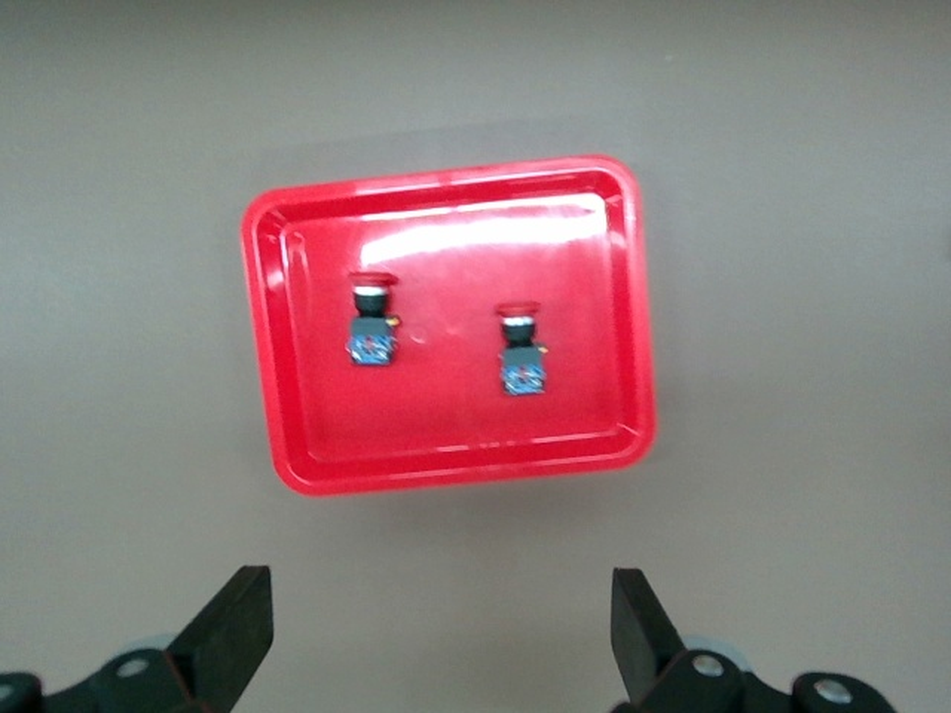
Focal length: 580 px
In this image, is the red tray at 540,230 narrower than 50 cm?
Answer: yes
